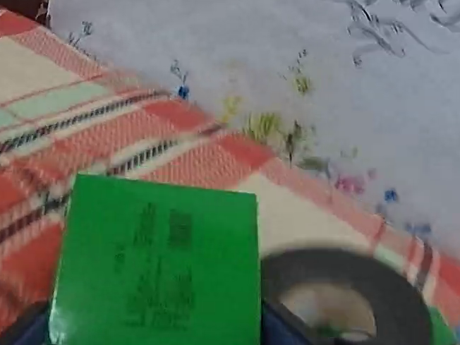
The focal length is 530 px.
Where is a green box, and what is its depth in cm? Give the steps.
Location: (156, 292)
Edge pixels: (57, 275), (259, 299)
Span in the image = sqrt((259 - 57)**2 + (299 - 275)**2) = 203 px
Real span ~ 5.1 cm
Depth = focal length * real span / span in the image = 530 * 5.1 / 203 = 13.3 cm
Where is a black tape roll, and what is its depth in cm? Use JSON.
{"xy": [403, 321], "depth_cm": 15.2}
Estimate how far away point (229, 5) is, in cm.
32.1
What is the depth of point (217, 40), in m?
0.33
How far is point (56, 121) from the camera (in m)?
0.26
